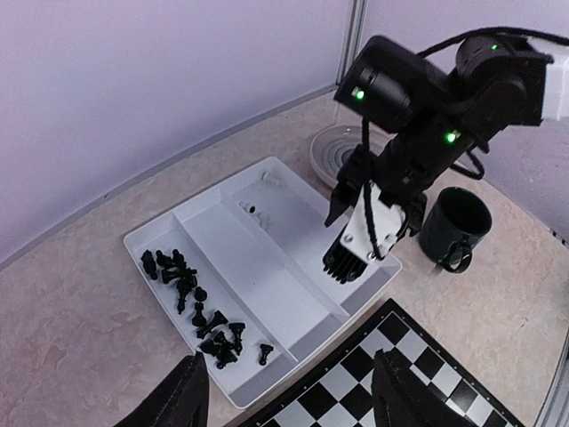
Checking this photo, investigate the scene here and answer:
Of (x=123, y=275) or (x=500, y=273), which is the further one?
(x=500, y=273)

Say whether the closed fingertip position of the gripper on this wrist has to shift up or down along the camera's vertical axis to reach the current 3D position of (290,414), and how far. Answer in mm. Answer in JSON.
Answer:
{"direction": "down", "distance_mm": 155}

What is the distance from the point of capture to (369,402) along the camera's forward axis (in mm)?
288

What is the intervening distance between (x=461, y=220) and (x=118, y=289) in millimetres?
499

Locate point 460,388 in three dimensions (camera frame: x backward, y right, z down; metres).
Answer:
(-0.294, 0.210, 0.208)

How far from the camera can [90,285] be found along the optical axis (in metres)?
0.37

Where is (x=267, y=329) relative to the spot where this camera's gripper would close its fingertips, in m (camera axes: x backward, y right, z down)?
(-0.252, -0.022, 0.082)

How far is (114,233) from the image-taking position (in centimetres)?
42.5

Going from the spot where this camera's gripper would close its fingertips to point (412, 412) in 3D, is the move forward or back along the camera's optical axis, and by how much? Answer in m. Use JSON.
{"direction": "back", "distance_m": 0.035}

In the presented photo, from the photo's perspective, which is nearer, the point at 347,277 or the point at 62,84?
the point at 347,277

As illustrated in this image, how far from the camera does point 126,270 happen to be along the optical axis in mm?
389

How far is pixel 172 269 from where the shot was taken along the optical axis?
39.4cm

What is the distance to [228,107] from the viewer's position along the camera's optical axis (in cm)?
59.5

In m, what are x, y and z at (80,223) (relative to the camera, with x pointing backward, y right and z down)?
(-0.431, -0.328, 0.016)

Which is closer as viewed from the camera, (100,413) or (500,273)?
(100,413)

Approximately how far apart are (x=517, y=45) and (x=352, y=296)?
332 mm

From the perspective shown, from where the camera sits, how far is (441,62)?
0.57 metres

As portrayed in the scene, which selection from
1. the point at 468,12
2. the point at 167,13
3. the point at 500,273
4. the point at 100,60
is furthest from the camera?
the point at 468,12

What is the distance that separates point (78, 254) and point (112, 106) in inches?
9.10

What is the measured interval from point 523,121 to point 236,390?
37.6cm

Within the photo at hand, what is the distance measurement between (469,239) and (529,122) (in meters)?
0.21

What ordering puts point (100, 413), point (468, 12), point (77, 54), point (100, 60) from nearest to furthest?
point (100, 413) < point (77, 54) < point (100, 60) < point (468, 12)

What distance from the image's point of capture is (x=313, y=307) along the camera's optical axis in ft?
1.23

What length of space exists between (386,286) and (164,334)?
11.36 inches

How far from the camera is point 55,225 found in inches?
17.53

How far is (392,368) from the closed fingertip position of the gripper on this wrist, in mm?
34

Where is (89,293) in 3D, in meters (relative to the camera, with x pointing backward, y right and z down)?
(-0.361, -0.266, 0.107)
